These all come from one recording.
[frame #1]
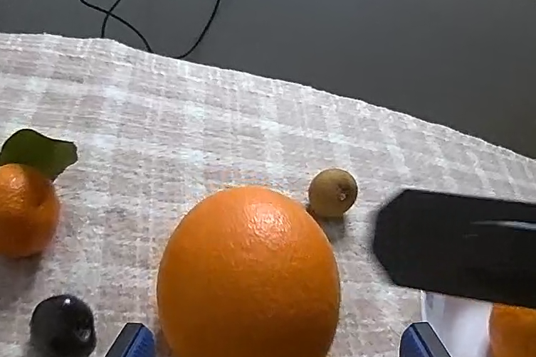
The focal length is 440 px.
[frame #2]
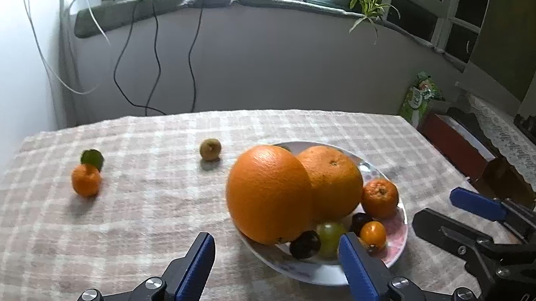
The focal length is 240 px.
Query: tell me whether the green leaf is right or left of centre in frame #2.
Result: left
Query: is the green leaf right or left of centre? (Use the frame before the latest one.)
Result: left
